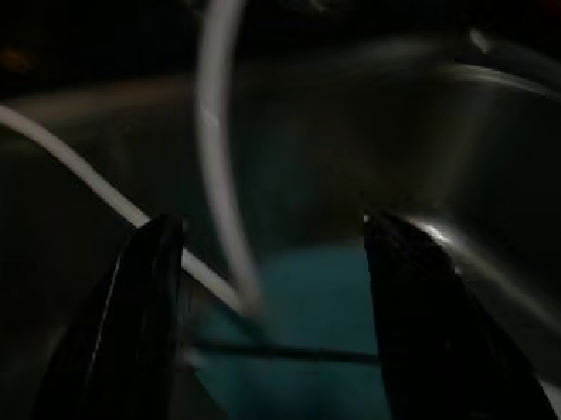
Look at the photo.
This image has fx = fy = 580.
How far is the spot at column 536, row 118 from me, looking through this camera?
approximately 18.8 in
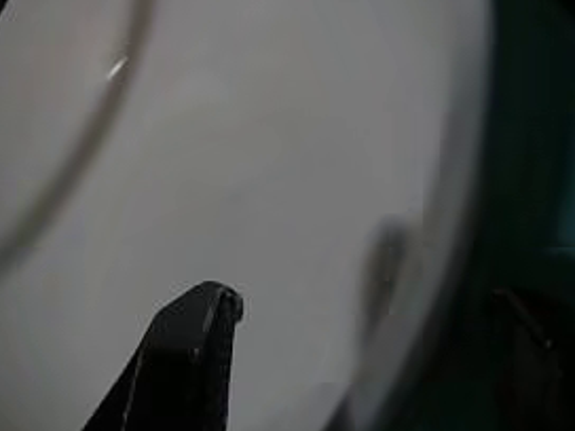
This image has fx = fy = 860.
How far is the white bowl located at column 140, row 127 from me, looking through this camera?
approximately 7.8 in
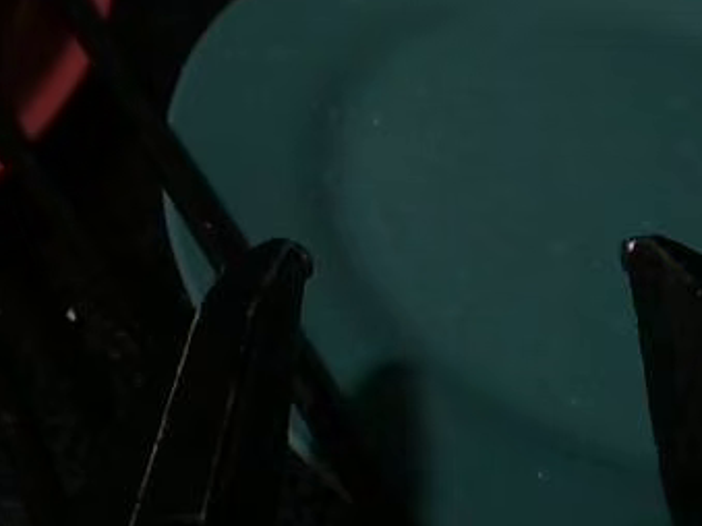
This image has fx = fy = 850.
How far is the spot at column 589, row 384 from me, looking through this camera?
approximately 6.0 in
